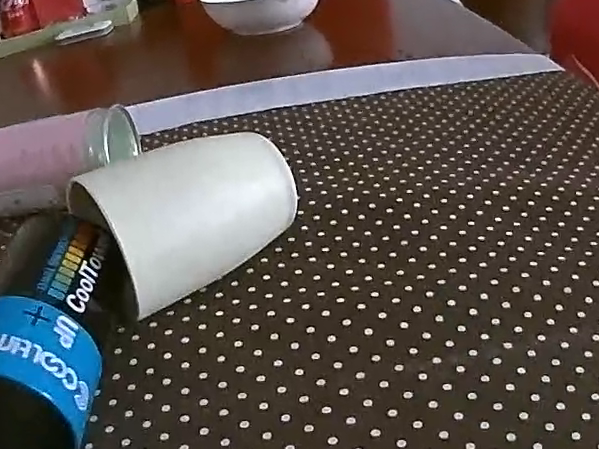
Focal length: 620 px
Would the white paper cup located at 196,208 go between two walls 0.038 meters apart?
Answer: No.
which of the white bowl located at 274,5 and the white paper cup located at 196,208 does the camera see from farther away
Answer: white bowl
